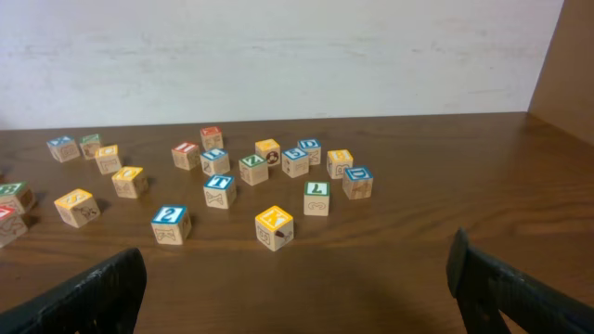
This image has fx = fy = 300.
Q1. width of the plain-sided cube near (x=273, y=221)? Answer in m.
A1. 0.044 metres

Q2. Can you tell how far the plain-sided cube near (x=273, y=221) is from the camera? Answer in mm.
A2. 313 millimetres

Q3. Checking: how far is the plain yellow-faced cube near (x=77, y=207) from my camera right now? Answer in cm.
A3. 34.2 centimetres

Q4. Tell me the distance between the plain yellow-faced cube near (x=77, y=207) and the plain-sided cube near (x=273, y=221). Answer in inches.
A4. 9.0 inches

